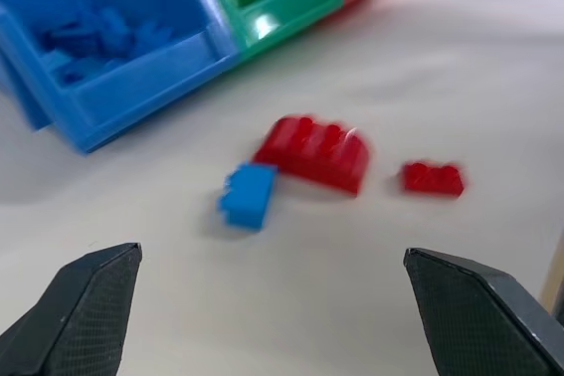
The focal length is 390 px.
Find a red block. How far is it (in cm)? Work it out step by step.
Pixel: (328, 155)
Opposite edges: (267, 135), (367, 166)
Span in pixels = √((367 − 267)² + (166 − 135)²) = 105 px
True span ≈ 5.8 cm
Depth = focal length × true span / span in pixels = 390 × 5.8 / 105 = 21.5 cm
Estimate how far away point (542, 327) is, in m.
0.06
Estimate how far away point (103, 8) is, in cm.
30.0
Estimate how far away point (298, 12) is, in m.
0.28
